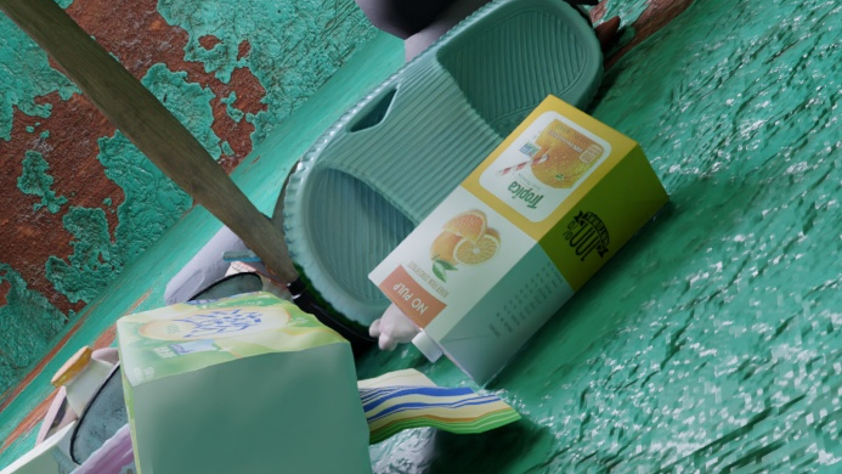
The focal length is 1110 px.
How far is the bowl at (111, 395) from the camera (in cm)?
67.7
